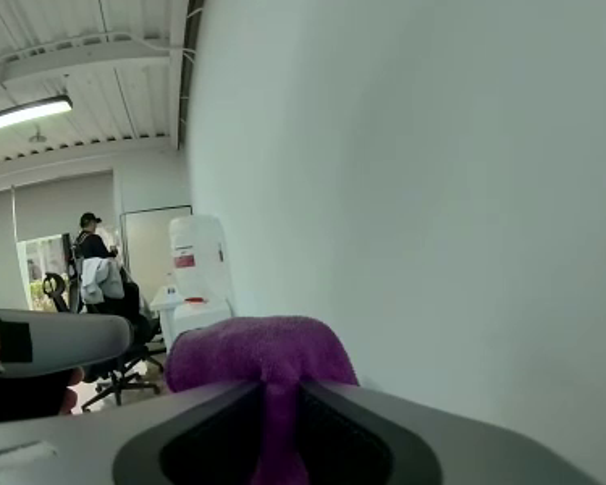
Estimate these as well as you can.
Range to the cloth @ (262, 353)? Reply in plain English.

The scene depth at the cloth @ (262, 353) is 10.4 centimeters.

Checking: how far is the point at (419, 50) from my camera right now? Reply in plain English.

From the look of it, the point at (419, 50) is 19.2 centimeters from the camera.

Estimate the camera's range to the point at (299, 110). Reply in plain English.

The point at (299, 110) is at a depth of 39.8 centimeters.

